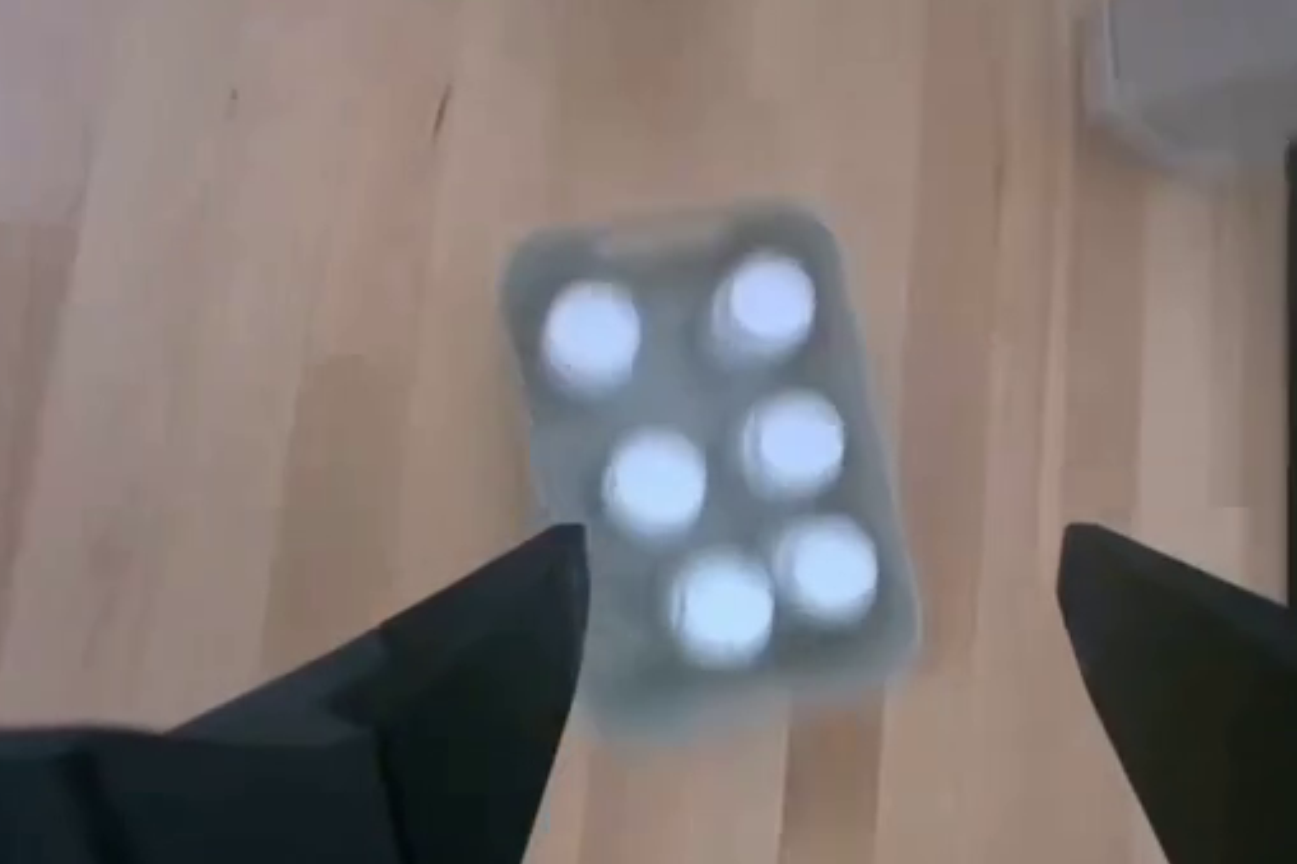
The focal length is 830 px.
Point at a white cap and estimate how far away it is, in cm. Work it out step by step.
Position in the image: (719, 600)
Endpoints: (668, 607), (773, 607)
Apparent size = 773 - 668 = 105 px
True size ≈ 4.0 cm
Depth = focal length × true size / apparent size = 830 × 4.0 / 105 = 31.6 cm
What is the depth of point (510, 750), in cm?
9.0
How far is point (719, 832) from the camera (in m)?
0.38
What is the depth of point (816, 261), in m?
0.34
